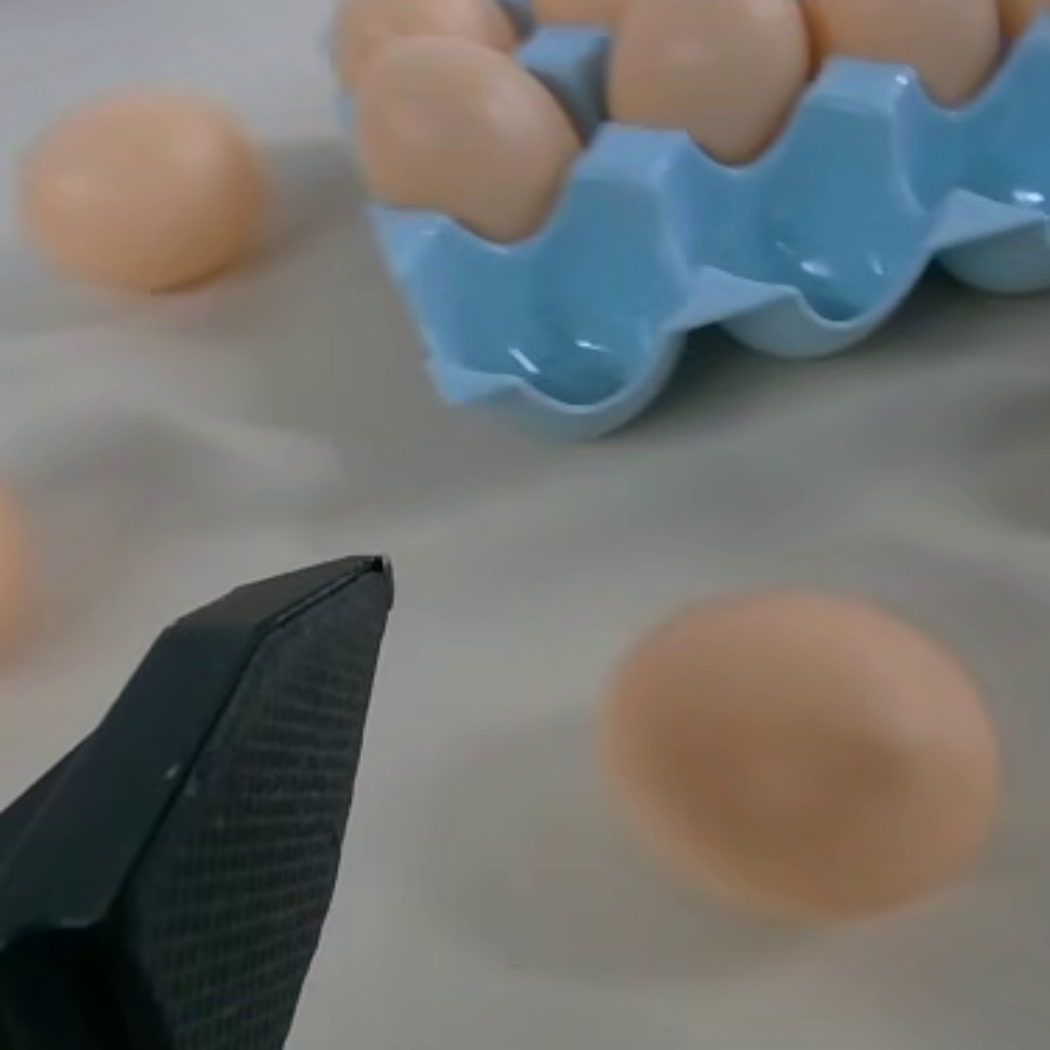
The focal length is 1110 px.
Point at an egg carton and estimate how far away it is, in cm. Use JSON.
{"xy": [554, 330], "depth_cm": 20.5}
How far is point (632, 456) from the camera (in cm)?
20.6
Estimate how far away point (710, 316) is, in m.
0.179
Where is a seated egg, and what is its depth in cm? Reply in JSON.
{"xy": [467, 138], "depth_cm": 20.4}
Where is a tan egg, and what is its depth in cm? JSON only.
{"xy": [143, 194], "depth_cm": 22.6}
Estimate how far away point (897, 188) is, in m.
0.206
